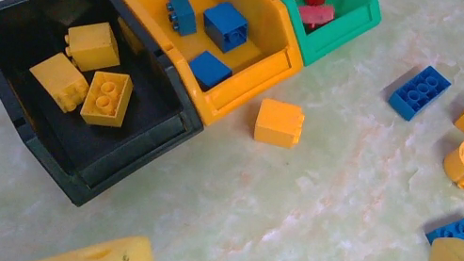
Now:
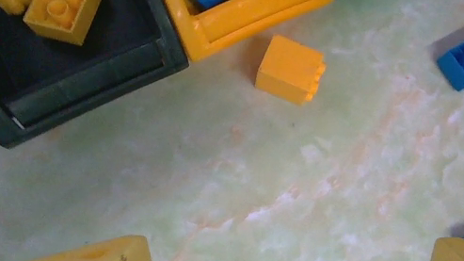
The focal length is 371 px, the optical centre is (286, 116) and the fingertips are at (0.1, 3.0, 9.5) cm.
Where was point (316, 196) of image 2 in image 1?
[313, 215]
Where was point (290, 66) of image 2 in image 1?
[278, 119]
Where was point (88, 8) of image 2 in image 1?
[124, 98]
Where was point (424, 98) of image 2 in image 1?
[384, 130]
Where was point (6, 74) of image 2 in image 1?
[67, 156]
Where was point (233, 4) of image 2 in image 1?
[231, 80]
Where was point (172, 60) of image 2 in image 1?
[192, 126]
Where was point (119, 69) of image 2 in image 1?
[153, 137]
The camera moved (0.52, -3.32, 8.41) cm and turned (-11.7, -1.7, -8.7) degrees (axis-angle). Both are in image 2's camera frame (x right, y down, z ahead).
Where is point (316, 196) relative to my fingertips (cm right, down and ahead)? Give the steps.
Match in image 1: (313, 215)
Lens distortion: small
Without the rotation = (313, 215) rotated by (11.7, 1.7, 8.7) degrees = (314, 141)
Shift in y = 141 − 196 = -55 px
Pixels from centre = 141 − 116 = 25 px
Depth = (focal length × move down − pixels from centre × move ahead) / shift = (371 × (-3.32) − 25 × 8.41) / (-55) = (-1231.72 − 210.25) / (-55) = -1441.97 / (-55) = 26.2 cm
Right of the camera = (x − centre x) × depth / focal length = (316 − 286) × 26.2 / 371 = 2.1 cm
Down from the camera = (y − centre y) × depth / focal length = (196 − 116) × 26.2 / 371 = 5.6 cm
Offset = (right, down, depth) − fingertips = (2.1, 5.6, 26.2) − (0.1, 3.0, 9.5) = (2.0, 2.6, 16.7) cm
Would the fingertips close on that exact spot? no
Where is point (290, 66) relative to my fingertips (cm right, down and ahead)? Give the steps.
Match in image 1: (278, 119)
Lens distortion: small
Without the rotation = (278, 119) rotated by (11.7, 1.7, 8.7) degrees = (294, 42)
Shift in y = 42 − 66 = -24 px
Pixels from centre = 42 − 116 = -74 px
Depth = (focal length × move down − pixels from centre × move ahead) / shift = (371 × (-3.32) − (-74) × 8.41) / (-24) = (-1231.72 − (-622.34)) / (-24) = -609.38 / (-24) = 25.4 cm
Right of the camera = (x − centre x) × depth / focal length = (290 − 286) × 25.4 / 371 = 0.3 cm
Down from the camera = (y − centre y) × depth / focal length = (66 − 116) × 25.4 / 371 = -3.4 cm
Offset = (right, down, depth) − fingertips = (0.3, -3.4, 25.4) − (0.1, 3.0, 9.5) = (0.2, -6.4, 15.9) cm
Would the fingertips close on that exact spot? no
